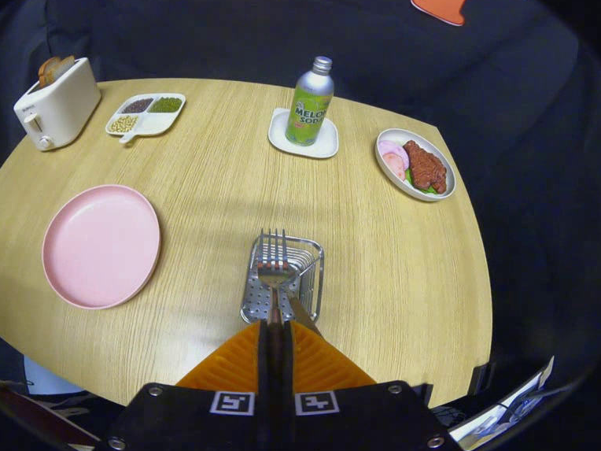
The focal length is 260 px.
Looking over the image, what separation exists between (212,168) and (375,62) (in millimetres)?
541

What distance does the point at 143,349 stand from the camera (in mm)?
241

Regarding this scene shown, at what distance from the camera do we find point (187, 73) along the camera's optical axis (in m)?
0.592

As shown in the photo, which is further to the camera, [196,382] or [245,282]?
[245,282]

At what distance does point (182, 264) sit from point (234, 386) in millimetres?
269

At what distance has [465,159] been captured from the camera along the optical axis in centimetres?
72.4

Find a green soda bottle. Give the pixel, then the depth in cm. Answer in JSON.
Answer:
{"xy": [309, 104], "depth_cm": 36.1}

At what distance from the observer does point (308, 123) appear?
1.322 feet

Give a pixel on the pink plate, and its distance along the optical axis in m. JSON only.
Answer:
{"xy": [101, 244], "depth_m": 0.288}

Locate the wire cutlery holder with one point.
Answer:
(256, 306)

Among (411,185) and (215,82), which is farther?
(215,82)

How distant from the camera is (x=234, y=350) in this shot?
0.105m

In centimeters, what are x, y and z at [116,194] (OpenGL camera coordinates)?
(-27.8, 5.4, -31.6)

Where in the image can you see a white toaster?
[57, 104]

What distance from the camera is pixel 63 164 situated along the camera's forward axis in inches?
13.01

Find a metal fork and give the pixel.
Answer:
(276, 265)

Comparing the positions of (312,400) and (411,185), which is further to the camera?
(411,185)

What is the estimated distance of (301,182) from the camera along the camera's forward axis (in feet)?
1.373

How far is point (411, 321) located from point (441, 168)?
347 millimetres

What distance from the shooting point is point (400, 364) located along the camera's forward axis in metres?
0.293

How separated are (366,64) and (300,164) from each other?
1.390 ft

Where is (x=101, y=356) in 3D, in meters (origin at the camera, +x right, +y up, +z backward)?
(-0.251, -0.202, -0.216)
